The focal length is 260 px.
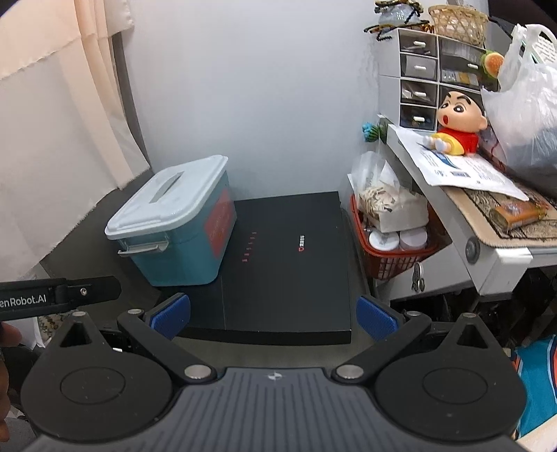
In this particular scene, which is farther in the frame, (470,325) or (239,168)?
(239,168)

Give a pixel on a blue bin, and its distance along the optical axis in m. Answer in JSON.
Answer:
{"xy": [181, 229], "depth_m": 0.380}

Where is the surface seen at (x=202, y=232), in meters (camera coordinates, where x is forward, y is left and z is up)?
(0.418, 0.120, 0.006)

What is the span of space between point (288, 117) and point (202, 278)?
1.337 feet

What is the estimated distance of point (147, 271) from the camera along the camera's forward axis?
1.490ft

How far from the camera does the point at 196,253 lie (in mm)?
422

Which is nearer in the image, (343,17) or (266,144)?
(343,17)

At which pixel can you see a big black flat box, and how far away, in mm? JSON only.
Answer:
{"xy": [285, 264], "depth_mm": 475}

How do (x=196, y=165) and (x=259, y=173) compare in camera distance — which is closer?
(x=196, y=165)

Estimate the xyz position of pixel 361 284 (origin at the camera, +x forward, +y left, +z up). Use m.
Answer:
(0.471, -0.165, -0.093)

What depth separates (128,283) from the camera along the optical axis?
447 millimetres

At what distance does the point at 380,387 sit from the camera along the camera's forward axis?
1.89 inches

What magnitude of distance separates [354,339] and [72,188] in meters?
0.550

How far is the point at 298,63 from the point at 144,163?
44.3cm

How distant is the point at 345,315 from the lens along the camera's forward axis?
35.9 cm

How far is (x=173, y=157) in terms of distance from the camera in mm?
671

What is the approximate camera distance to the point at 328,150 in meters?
0.599

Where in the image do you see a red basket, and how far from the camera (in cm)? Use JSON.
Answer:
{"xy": [393, 250], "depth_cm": 38.8}

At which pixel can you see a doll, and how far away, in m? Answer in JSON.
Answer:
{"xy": [456, 125], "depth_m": 0.244}

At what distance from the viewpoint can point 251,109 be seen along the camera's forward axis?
566mm

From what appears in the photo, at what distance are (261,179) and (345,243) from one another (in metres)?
0.301
